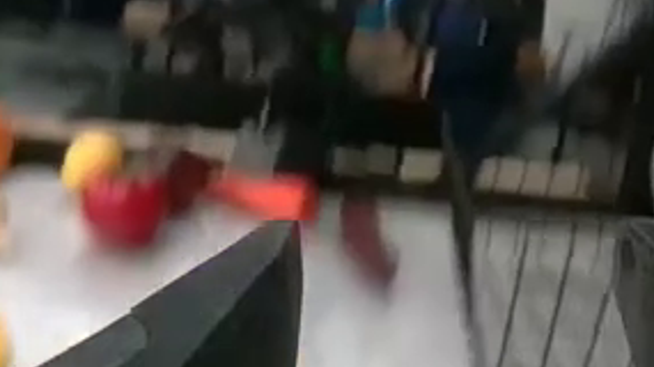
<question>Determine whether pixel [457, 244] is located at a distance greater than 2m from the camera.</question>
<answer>no</answer>
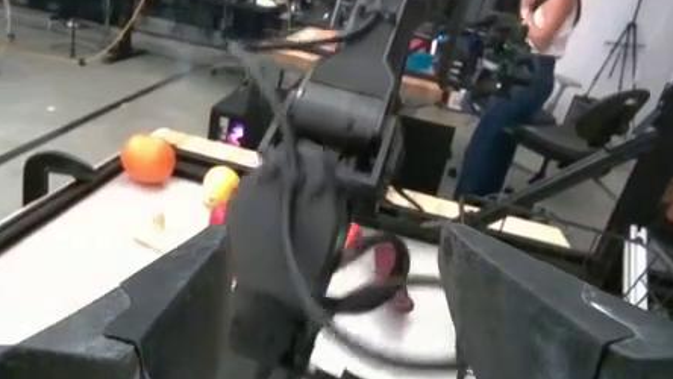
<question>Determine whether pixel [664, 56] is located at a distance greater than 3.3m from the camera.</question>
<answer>yes</answer>
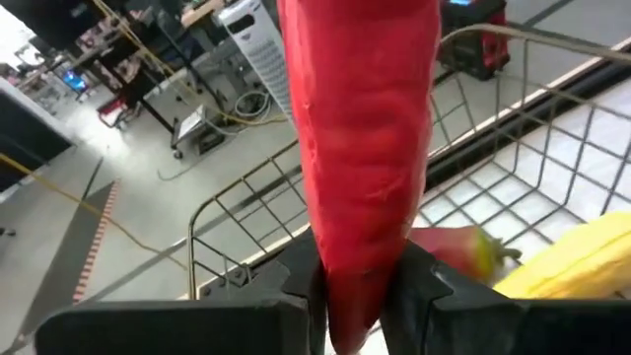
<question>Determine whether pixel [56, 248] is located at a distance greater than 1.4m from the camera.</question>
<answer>yes</answer>
